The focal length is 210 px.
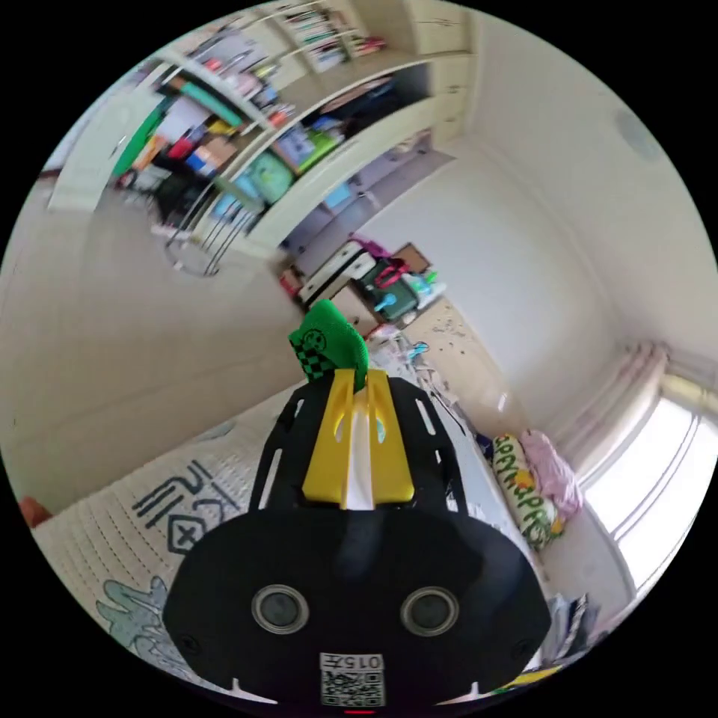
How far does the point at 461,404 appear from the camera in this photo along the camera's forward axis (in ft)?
8.498

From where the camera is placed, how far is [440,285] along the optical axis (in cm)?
246.6

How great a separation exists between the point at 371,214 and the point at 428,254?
3.181ft

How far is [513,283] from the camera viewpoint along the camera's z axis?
2.235m

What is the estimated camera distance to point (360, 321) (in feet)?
6.920

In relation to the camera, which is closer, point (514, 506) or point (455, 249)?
point (514, 506)

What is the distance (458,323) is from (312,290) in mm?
1892

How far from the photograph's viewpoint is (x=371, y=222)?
8.087ft

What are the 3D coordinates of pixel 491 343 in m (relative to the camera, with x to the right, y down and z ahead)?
(1.702, -0.299, 2.444)

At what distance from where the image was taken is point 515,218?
79.16 inches

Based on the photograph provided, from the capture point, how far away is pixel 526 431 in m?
2.040

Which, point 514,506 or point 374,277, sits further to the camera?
point 374,277

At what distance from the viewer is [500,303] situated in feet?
7.645

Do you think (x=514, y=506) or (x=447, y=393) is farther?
(x=447, y=393)

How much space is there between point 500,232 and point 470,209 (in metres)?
0.522

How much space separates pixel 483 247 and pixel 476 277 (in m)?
0.445

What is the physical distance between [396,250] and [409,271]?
39.7 centimetres

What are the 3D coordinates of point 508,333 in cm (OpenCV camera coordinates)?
(193.7, -44.0, 237.1)

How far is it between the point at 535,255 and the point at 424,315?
1.910 meters

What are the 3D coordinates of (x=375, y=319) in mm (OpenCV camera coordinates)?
(136, -473, 2093)

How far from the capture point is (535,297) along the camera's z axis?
2.184 meters
